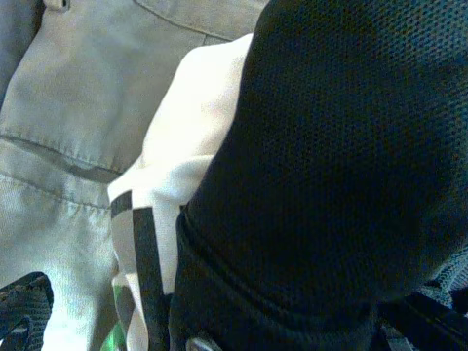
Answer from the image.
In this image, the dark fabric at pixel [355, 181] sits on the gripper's right.
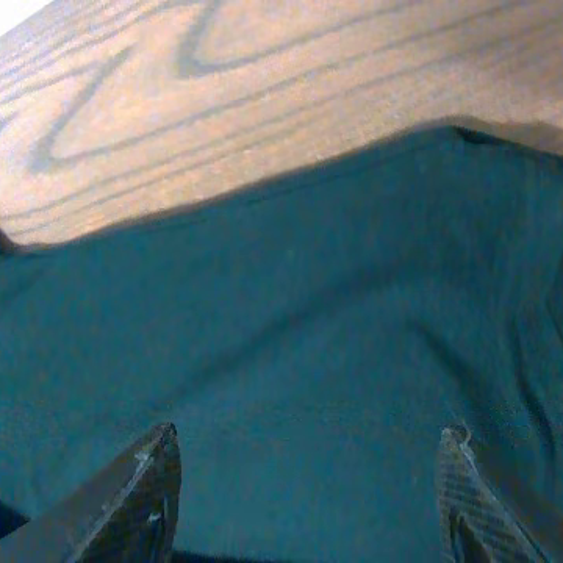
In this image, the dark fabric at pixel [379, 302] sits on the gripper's right.
